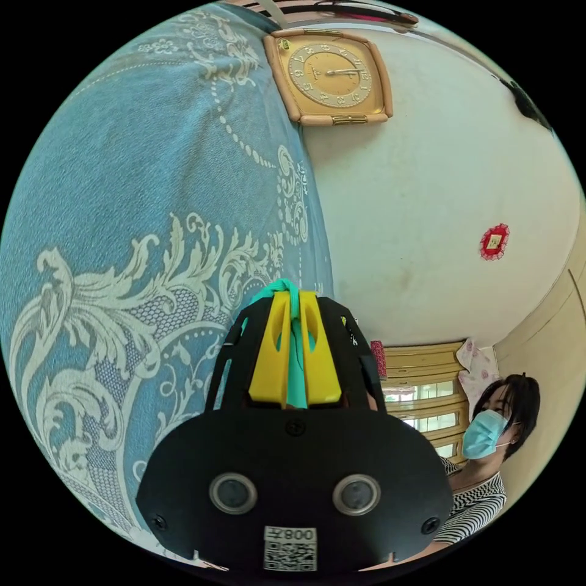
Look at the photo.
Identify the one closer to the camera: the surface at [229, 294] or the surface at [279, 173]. the surface at [229, 294]
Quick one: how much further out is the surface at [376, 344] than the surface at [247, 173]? ~163.3 cm
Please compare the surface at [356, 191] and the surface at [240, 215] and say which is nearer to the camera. the surface at [240, 215]
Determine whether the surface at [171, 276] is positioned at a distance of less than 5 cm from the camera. no
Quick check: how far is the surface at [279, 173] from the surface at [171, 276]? ~37.8 cm
